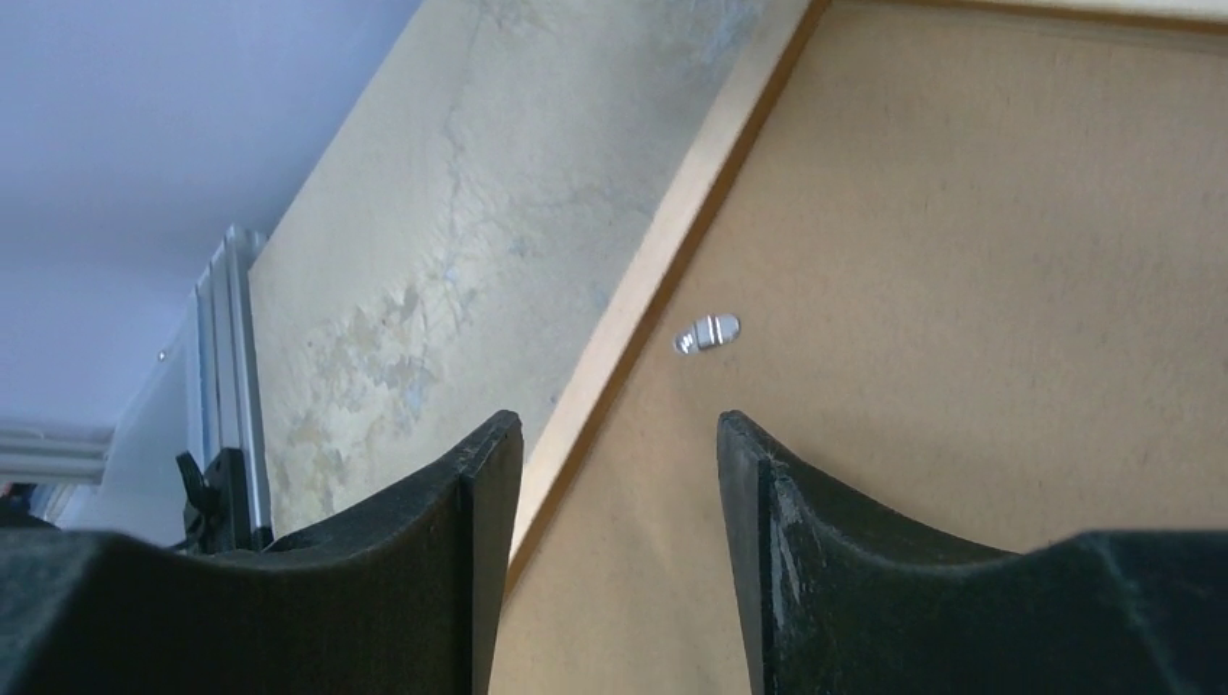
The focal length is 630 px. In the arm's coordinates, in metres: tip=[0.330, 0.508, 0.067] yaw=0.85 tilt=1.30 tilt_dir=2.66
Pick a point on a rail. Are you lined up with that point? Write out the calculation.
Rail: at (652, 283)
Where the gripper would land if lowered vertically: (723, 448)
Gap right in the image ~ -0.017 m
Gap up in the image ~ 0.054 m
Image right, in the arm's axes = (cos(yaw), sin(yaw)) = (cos(0.85), sin(0.85)) = (0.660, 0.751)
Image up, in the arm's axes = (-sin(yaw), cos(yaw)) = (-0.751, 0.660)
Move = gap right * image right + gap up * image up = -0.017 * (0.660, 0.751) + 0.054 * (-0.751, 0.660) = (-0.052, 0.023) m
Target = tip + move = (0.330, 0.508) + (-0.052, 0.023) = (0.278, 0.531) m
Length of the move = sqrt((-0.052)**2 + 0.023**2) = 0.057 m
Lined up (within 0.02 m)? 0.057 >= 0.02, so no
